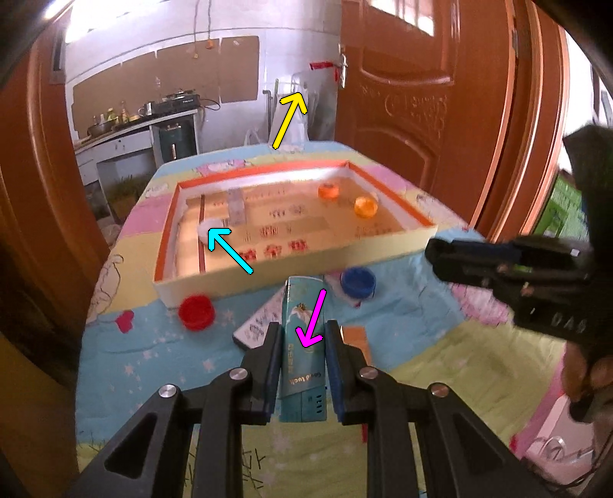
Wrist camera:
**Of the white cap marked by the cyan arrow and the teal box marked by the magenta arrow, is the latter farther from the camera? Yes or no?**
No.

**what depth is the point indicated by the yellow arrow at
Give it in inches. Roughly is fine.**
46

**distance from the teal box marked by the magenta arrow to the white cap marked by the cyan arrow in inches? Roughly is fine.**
7

